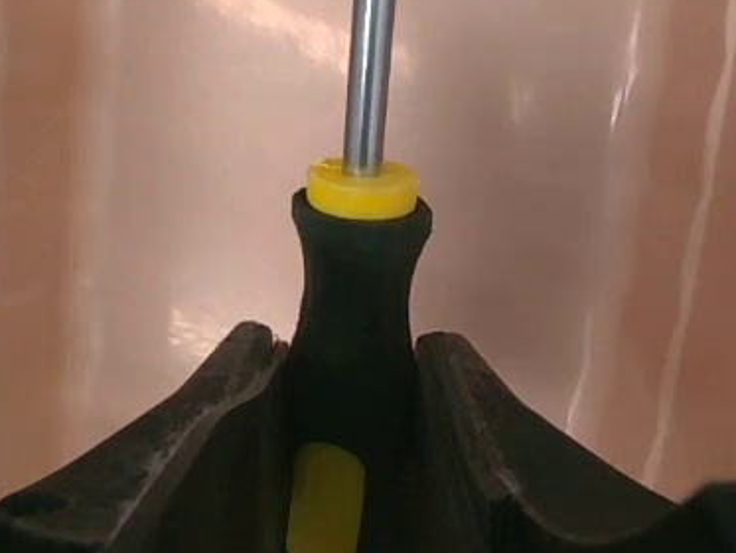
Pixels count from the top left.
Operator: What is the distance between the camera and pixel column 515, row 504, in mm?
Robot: around 72 millimeters
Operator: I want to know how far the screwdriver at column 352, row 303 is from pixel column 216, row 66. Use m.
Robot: around 0.15 meters
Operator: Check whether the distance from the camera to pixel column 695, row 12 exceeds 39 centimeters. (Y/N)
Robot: N
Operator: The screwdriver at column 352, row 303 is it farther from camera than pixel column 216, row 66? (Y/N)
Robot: N
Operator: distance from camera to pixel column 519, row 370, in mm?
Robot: around 255 millimeters
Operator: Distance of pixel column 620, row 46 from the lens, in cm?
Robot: around 24 centimeters
